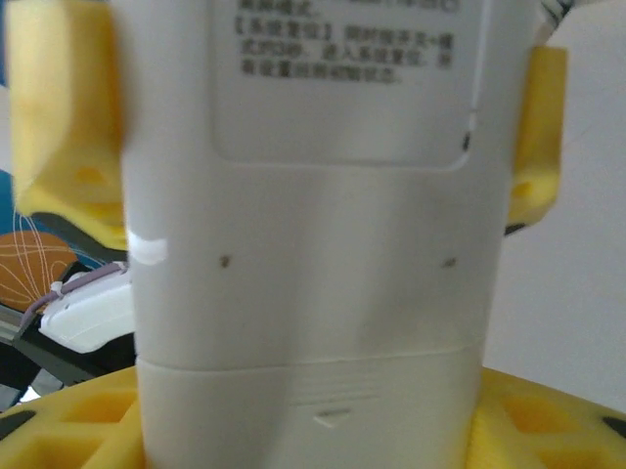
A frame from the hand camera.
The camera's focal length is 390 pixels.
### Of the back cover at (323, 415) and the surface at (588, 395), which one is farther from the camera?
It would be the surface at (588, 395).

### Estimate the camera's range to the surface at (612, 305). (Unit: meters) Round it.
The surface at (612, 305) sits about 0.37 meters away.

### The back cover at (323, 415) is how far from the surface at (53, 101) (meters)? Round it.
They're about 0.06 meters apart.

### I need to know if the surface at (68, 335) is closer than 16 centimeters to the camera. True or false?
False.

